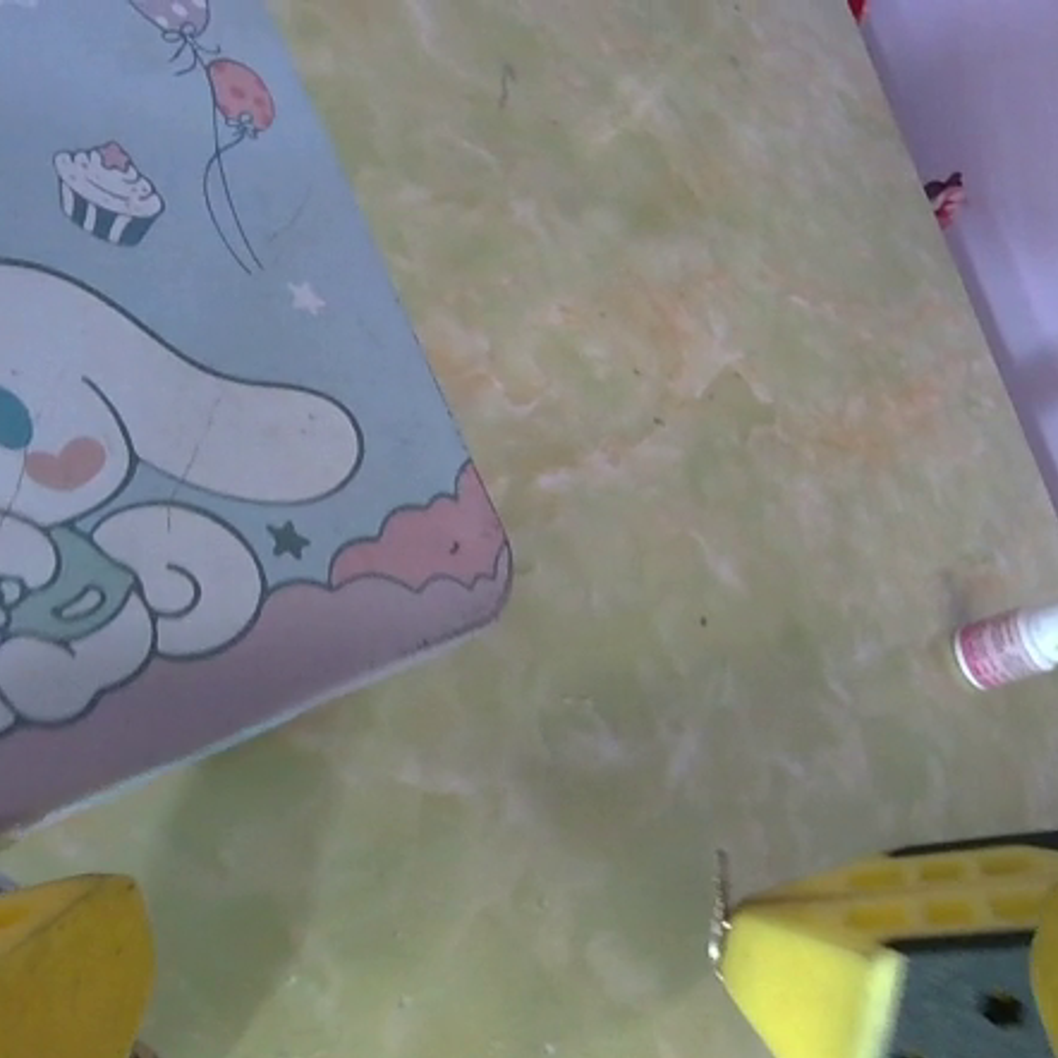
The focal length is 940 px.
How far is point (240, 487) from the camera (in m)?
0.129
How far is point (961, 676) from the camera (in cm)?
40.2
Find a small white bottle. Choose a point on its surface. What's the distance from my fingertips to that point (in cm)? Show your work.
Where the fingertips would meet: pixel (590, 868), depth ~ 9.5 cm
Small white bottle: pixel (1032, 642), depth ~ 38.2 cm
Ahead = object depth - fingertip depth = 38.2 - 9.5 = 28.7 cm
Right of the fingertips ~ 18.4 cm
Down from the fingertips ~ -0.2 cm
Total distance = sqrt(ahead**2 + right**2 + down**2) = sqrt(28.7**2 + 18.4**2 + (-0.2)**2) = 34.1 cm
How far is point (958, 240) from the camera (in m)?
0.650
